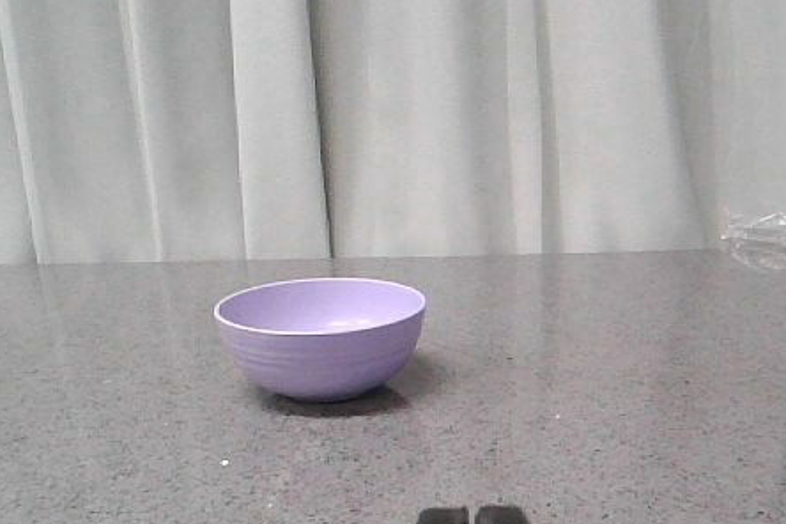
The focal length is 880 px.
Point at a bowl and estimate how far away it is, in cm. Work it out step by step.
Position in the image: (319, 337)
Edge pixels: (223, 339), (416, 339)
Size in the image = 416 - 223 = 193 px
Actual size ≈ 11.6 cm
Depth = focal length · actual size / size in the image = 880 · 11.6 / 193 = 52.9 cm
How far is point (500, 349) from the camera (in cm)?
65.5
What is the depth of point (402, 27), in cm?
92.2
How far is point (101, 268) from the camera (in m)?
0.955
